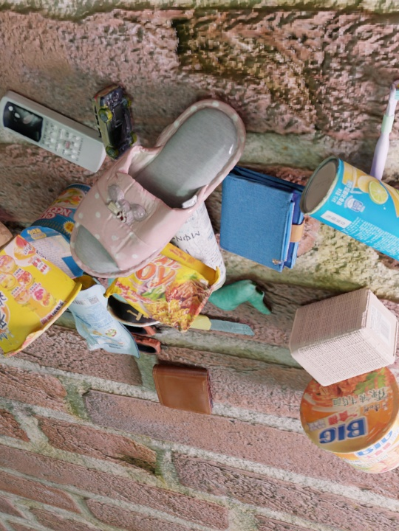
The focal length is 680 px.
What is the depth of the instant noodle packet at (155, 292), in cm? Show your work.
Edges: (110, 280), (190, 326)
True span ~ 12.0 cm
Apparent span = sqrt((190 - 110)**2 + (326 - 280)**2) = 92 px
Distance from the camera = focal length * true span / apparent span = 680 * 12.0 / 92 = 88.7 cm
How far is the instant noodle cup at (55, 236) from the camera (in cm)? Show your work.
Edges: (73, 184), (73, 278)
True span ~ 13.0 cm
Apparent span = 278 - 184 = 94 px
Distance from the camera = focal length * true span / apparent span = 680 * 13.0 / 94 = 94.0 cm
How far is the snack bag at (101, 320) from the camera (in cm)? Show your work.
Edges: (80, 276), (125, 354)
True span ~ 14.8 cm
Apparent span = sqrt((125 - 80)**2 + (354 - 276)**2) = 90 px
Distance from the camera = focal length * true span / apparent span = 680 * 14.8 / 90 = 111.8 cm
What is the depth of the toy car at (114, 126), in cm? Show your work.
Edges: (107, 86), (118, 158)
True span ~ 8.8 cm
Apparent span = sqrt((118 - 107)**2 + (158 - 86)**2) = 73 px
Distance from the camera = focal length * true span / apparent span = 680 * 8.8 / 73 = 82.0 cm
